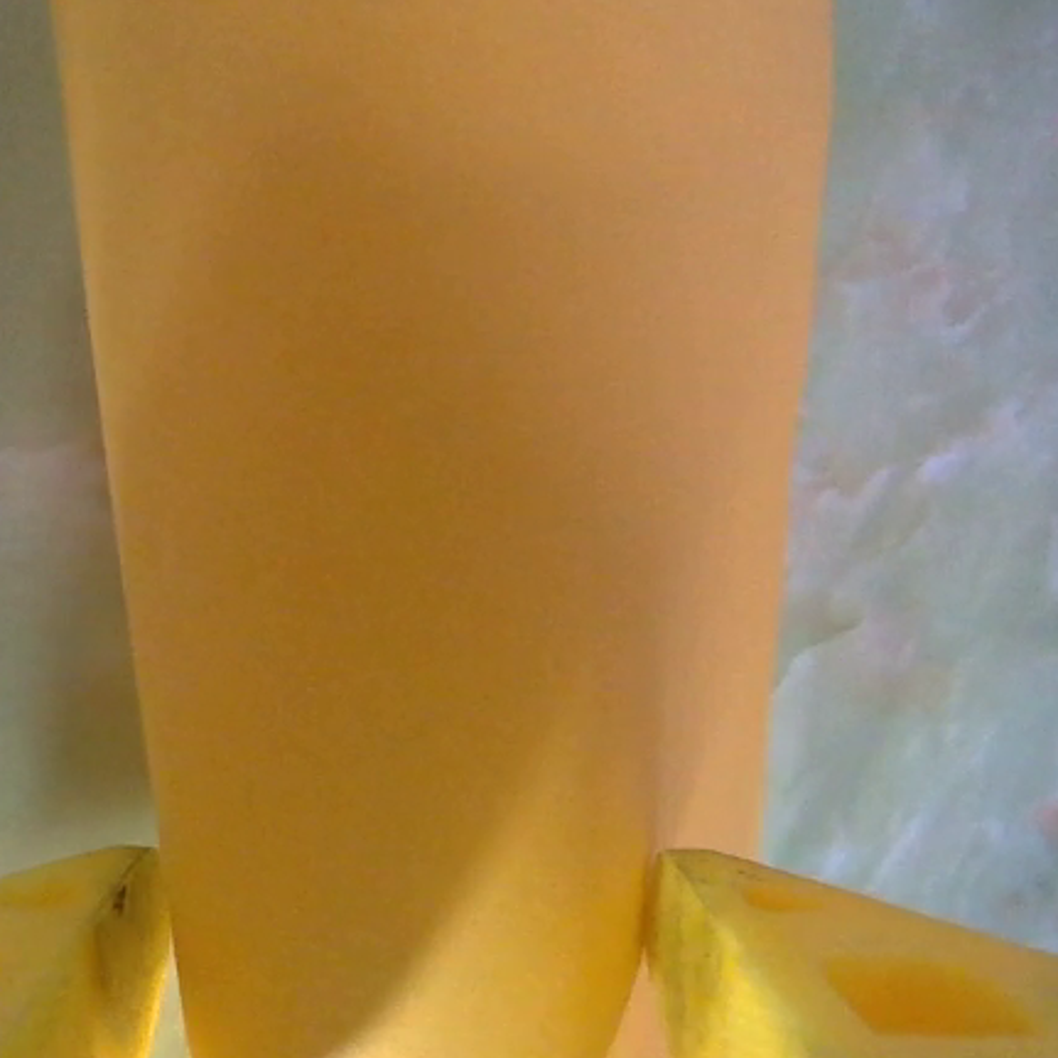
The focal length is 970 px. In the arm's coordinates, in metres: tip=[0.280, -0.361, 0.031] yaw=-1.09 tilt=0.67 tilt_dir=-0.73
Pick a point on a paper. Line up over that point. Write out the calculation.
Paper: pixel (445, 438)
Spot straight below the gripper: (381, 816)
Offset right in the image ≈ 0.010 m
Offset up in the image ≈ 0.037 m
Image right, in the arm's axes = (cos(yaw), sin(yaw)) = (cos(-1.09), sin(-1.09)) = (0.462, -0.887)
Image up, in the arm's axes = (-sin(yaw), cos(yaw)) = (0.887, 0.462)
Move = offset right × image right + offset up × image up = 0.010 × (0.462, -0.887) + 0.037 × (0.887, 0.462) = (0.037, 0.008) m
Goal = tip + move = (0.280, -0.361) + (0.037, 0.008) = (0.317, -0.353) m
Distance to move = √(0.037² + 0.008²) = 0.038 m
Lined up before the move (within 0.02 m)? 0.038 ≥ 0.02, so no
